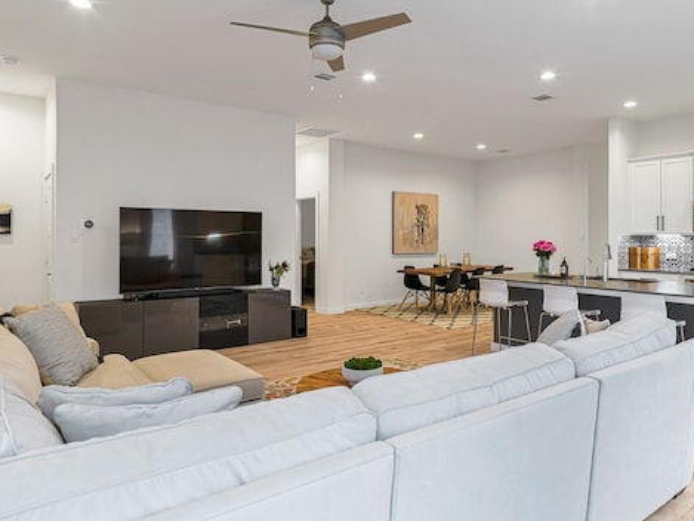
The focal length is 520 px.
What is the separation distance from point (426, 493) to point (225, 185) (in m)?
5.53

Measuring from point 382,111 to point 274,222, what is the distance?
2.02m

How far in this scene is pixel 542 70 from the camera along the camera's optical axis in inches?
189

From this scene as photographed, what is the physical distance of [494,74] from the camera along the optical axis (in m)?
4.97

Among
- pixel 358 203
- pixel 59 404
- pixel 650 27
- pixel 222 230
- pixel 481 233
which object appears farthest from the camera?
pixel 481 233

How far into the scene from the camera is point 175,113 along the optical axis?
19.8 ft

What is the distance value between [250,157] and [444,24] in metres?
3.44

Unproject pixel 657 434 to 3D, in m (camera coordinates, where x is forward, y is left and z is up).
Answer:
(2.23, -1.37, -0.77)

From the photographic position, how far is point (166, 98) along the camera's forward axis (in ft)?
19.6

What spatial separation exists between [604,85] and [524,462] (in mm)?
4893

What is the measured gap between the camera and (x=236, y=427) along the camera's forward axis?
4.15ft

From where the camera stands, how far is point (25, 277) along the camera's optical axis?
6.21 m

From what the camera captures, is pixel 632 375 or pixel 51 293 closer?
pixel 632 375

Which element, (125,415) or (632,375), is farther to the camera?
(632,375)

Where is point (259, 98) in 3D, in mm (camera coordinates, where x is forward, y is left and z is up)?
(6009, 1011, 1900)

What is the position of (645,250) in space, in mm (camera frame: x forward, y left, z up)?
(6689, -4017, 133)

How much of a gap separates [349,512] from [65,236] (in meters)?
5.21

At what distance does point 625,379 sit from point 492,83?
13.3ft

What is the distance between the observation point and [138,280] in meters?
5.76

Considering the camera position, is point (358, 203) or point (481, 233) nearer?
point (358, 203)

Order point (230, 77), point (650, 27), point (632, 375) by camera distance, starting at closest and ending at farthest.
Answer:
point (632, 375)
point (650, 27)
point (230, 77)

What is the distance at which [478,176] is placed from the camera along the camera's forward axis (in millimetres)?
10850

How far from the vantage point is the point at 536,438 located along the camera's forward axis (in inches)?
65.3
